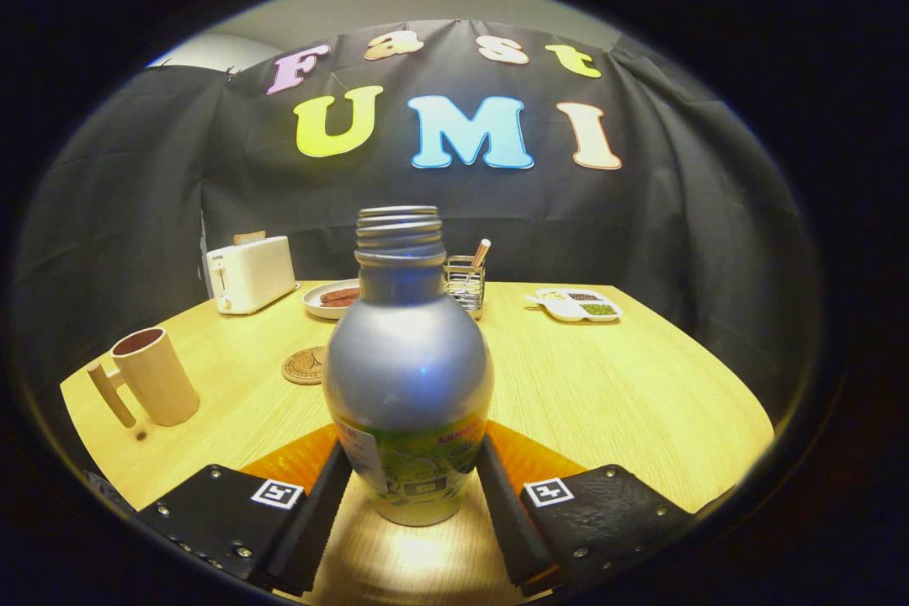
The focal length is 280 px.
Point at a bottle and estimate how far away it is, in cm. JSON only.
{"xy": [408, 379], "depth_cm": 7.7}
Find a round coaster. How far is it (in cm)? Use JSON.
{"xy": [304, 366], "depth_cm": 31.8}
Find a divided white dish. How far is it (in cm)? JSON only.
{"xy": [575, 305], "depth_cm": 44.3}
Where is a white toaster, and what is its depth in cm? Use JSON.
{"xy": [251, 273], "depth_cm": 52.6}
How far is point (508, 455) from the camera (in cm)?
10.0
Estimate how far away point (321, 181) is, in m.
0.731
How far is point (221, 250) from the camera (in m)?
0.491
